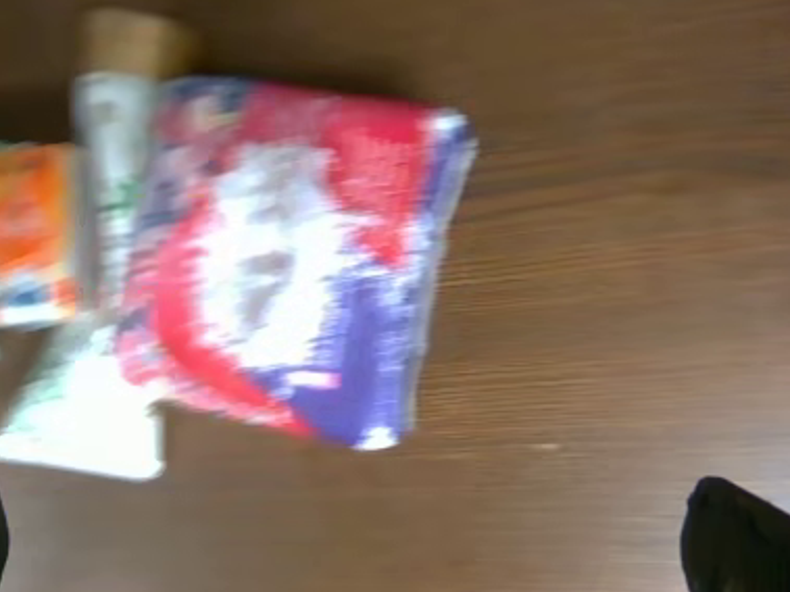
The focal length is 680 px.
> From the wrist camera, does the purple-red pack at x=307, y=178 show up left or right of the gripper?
left
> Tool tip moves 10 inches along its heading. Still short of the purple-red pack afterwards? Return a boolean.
False
